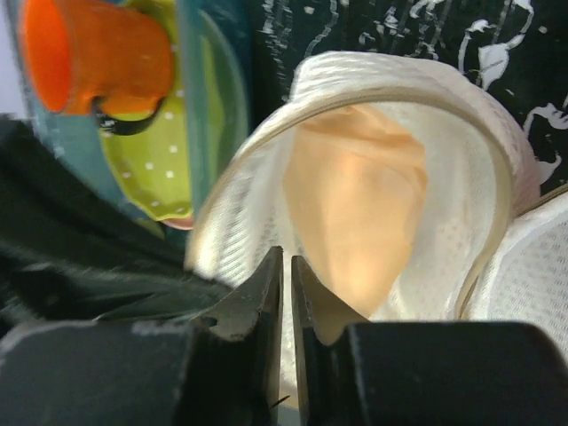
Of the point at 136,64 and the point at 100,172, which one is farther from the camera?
the point at 100,172

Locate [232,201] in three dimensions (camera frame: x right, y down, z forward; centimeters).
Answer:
(-2.2, -0.6, 14.0)

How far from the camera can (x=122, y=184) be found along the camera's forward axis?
0.366 metres

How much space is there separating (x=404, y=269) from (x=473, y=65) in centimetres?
11.8

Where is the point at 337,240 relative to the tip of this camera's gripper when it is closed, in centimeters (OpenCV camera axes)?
(3.4, -0.4, 7.8)

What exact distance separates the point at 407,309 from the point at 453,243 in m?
0.053

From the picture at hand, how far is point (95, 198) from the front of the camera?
0.150 meters

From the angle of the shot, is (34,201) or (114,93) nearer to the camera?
(34,201)

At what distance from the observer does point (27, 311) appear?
0.134 metres

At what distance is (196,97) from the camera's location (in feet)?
0.666

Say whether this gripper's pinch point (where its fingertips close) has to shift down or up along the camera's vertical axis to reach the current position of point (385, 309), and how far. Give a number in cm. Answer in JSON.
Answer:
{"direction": "down", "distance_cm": 3.8}

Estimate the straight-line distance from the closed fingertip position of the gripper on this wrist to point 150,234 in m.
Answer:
0.064

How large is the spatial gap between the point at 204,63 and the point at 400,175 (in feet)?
0.425

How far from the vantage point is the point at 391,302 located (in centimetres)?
21.0

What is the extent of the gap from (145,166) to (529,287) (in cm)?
33.5

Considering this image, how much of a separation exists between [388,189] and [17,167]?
0.574ft

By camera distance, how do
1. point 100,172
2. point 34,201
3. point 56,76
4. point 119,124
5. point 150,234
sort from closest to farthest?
1. point 34,201
2. point 150,234
3. point 119,124
4. point 56,76
5. point 100,172

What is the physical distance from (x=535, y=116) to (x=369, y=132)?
8.3 cm

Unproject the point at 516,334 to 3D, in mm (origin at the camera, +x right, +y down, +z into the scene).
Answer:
(23, 12, 34)

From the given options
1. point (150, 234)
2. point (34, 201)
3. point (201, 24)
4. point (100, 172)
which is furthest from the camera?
point (100, 172)

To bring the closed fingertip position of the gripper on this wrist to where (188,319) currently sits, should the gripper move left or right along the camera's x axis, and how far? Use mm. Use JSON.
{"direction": "left", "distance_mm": 48}

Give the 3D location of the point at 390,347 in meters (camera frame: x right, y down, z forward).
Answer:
(0.010, 0.012, 0.033)

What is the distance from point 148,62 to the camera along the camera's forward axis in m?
0.275

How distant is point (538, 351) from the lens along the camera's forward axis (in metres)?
0.033

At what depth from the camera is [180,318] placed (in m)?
0.174

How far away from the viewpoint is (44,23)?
26.9 centimetres

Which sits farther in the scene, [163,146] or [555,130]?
[163,146]
